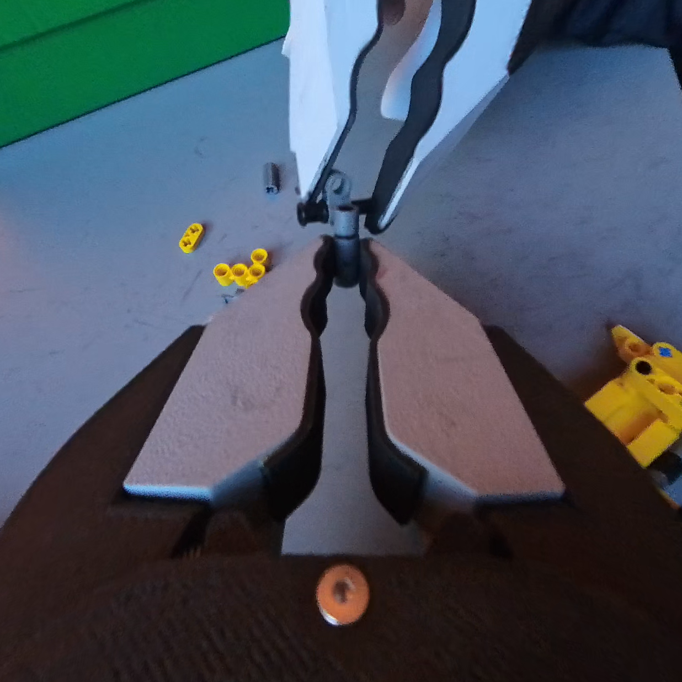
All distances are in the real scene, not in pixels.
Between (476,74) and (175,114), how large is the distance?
19.6 cm

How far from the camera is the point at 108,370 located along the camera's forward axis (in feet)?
0.637

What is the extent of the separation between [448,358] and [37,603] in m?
0.070

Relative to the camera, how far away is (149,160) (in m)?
0.238

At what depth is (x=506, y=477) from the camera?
0.226ft

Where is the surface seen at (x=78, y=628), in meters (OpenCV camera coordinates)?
(-0.028, 0.029, 0.052)

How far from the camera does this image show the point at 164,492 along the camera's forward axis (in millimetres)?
68

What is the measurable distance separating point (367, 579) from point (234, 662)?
0.016 meters

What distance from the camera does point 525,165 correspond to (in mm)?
218

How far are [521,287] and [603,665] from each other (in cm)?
16.5

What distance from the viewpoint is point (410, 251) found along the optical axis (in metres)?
0.205

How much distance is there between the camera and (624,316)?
186 mm

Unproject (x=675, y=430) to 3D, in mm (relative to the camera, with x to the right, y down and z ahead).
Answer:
(109, 27, 147)

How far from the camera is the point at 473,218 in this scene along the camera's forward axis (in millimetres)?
209

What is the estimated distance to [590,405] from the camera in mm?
153

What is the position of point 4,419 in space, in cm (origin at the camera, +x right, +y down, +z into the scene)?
(-13.6, 2.9, 18.9)
